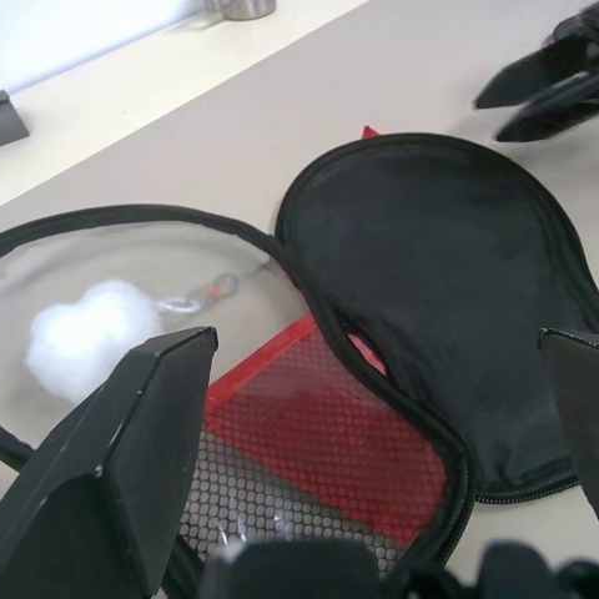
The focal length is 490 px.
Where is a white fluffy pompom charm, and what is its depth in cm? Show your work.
Position in the image: (80, 342)
Endpoints: (36, 377), (139, 290)
Apparent size = √((139 − 36)² + (377 − 290)²) = 135 px
Actual size ≈ 6.2 cm
Depth = focal length × actual size ÷ apparent size = 490 × 6.2 ÷ 135 = 22.5 cm
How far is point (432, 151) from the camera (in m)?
0.344
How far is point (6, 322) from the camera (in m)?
0.265
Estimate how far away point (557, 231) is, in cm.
29.1
